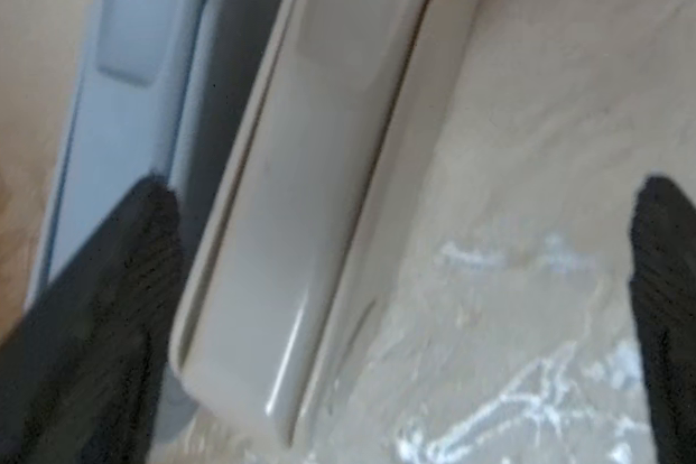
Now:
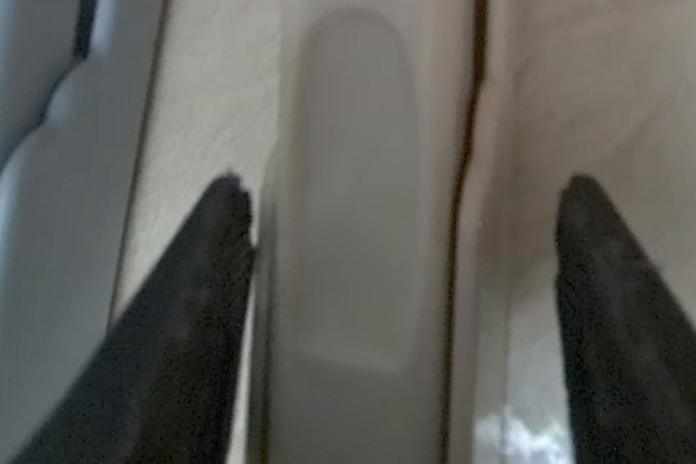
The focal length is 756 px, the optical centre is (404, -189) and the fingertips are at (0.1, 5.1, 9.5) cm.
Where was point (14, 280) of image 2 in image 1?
[209, 91]
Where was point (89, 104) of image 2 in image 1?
out of view
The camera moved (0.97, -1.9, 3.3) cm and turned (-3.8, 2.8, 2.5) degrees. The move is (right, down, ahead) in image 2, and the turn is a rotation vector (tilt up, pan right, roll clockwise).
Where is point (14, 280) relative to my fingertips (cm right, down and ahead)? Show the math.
In image 1: (209, 91)
Lens distortion: small
Corrected for the turn = (209, 91) rotated by (3.8, -2.8, -2.5) degrees = (185, 47)
Parallax in y = 47 - 280 = -233 px
Pixels from centre = 47 - (-189) = 236 px
Depth = (focal length · move down - pixels from centre · move ahead) / parallax = (756 · (-1.9) - 236 · 3.3) / (-233) = (-1436.4 - 778.8) / (-233) = -2215.2 / (-233) = 9.5 cm
Right of the camera ≈ -4.9 cm
Down from the camera ≈ 5.5 cm
Offset = (right, down, depth) - fingertips = (-4.9, 5.5, 9.5) - (0.1, 5.1, 9.5) = (-5.0, 0.4, 0.0) cm
Would closing now pinch that exact spot? maybe
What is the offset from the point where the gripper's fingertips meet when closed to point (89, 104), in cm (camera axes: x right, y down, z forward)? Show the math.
In image 1: out of view, so can't triangulate
Estimated depth ≈ 10.7 cm
Right of the camera ≈ -4.5 cm
Down from the camera ≈ 3.9 cm
Offset = (right, down, depth) - fingertips = (-4.5, 3.9, 10.7) - (0.1, 5.1, 9.5) = (-4.6, -1.2, 1.2) cm
Would closing now pinch that exact spot? no
